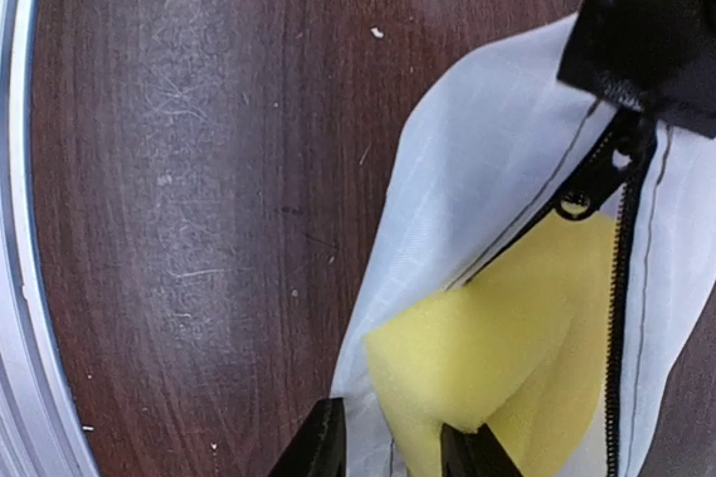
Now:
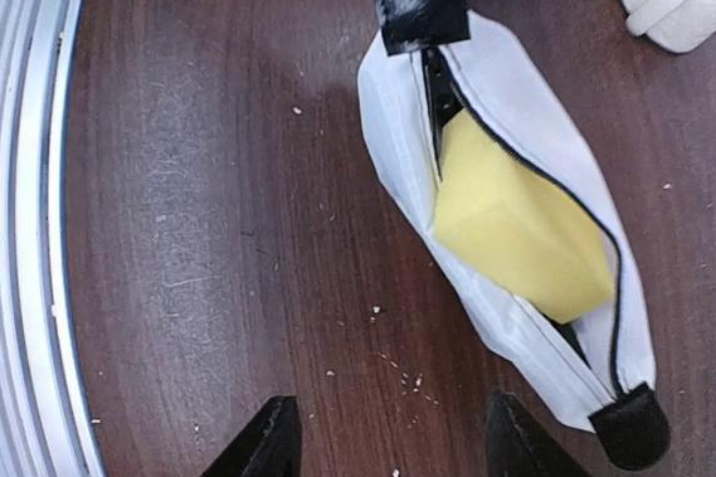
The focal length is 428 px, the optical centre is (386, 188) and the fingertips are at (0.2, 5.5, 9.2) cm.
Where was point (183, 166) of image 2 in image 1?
[198, 104]
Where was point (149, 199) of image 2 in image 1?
[147, 151]
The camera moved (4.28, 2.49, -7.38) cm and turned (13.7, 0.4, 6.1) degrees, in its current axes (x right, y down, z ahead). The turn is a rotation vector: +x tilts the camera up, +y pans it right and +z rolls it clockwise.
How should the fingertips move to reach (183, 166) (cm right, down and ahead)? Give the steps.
Same point in image 1: (198, 104)
Lens distortion: noticeable, but triangulation still works here
Corrected for the turn = (198, 104) rotated by (-13.7, -0.4, -6.1) degrees = (194, 227)
Shift in y = 227 - 166 = 61 px
Pixels from centre = 227 - 188 = 39 px
Depth = (focal length * move down - pixels from centre * move ahead) / shift = (428 * 2.49 - 39 * (-7.38)) / 61 = (1065.72 - (-287.82)) / 61 = 1353.54 / 61 = 22.2 cm
Right of the camera ~ -11.4 cm
Down from the camera ~ -1.2 cm
From the fingertips = (right, down, depth) - fingertips = (-11.4, -1.2, 22.2) - (0.2, 5.5, 9.2) = (-11.6, -6.7, 13.0) cm
Would the fingertips close on that exact spot? no
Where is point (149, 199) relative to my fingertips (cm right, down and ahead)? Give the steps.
Same point in image 1: (147, 151)
Lens distortion: noticeable, but triangulation still works here
Corrected for the turn = (147, 151) rotated by (-13.7, -0.4, -6.1) degrees = (142, 280)
Shift in y = 280 - 199 = 81 px
Pixels from centre = 280 - 188 = 92 px
Depth = (focal length * move down - pixels from centre * move ahead) / shift = (428 * 2.49 - 92 * (-7.38)) / 81 = (1065.72 - (-678.96)) / 81 = 1744.68 / 81 = 21.5 cm
Right of the camera ~ -13.3 cm
Down from the camera ~ 0.6 cm
From the fingertips = (right, down, depth) - fingertips = (-13.3, 0.6, 21.5) - (0.2, 5.5, 9.2) = (-13.5, -4.9, 12.3) cm
Would the fingertips close on that exact spot? no
